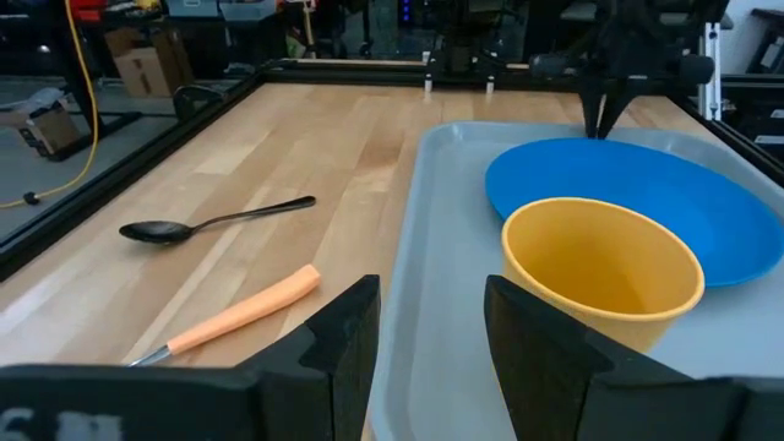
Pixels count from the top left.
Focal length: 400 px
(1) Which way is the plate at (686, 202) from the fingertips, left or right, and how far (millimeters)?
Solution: Maybe 268 mm right.
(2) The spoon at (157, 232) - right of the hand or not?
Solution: No.
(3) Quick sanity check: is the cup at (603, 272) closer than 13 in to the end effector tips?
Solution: Yes.
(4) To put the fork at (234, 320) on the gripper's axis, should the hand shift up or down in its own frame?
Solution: In the end effector's frame, pointing straight at the fork at (234, 320) requires the gripper to move down.
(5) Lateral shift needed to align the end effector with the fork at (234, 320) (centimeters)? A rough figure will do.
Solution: 12 cm left, approximately.
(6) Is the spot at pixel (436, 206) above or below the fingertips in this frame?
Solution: The spot at pixel (436, 206) appears above the fingertips in the frame.
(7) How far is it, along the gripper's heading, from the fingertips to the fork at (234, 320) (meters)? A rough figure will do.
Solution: I'd say 0.13 m.
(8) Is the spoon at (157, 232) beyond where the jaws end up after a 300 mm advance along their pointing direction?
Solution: No.
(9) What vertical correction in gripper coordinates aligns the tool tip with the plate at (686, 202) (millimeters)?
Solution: The TCP, moving up or down in the gripper's frame to center on the plate at (686, 202), needs to go 54 mm down.
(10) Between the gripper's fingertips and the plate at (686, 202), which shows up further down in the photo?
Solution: In the photo, the gripper's fingertips appear further down.
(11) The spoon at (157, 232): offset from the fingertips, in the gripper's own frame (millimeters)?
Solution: You'd move 215 mm left, 66 mm down and 217 mm forward.
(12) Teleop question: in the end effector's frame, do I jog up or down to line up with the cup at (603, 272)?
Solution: In the gripper frame, the vertical direction toward the cup at (603, 272) is down.
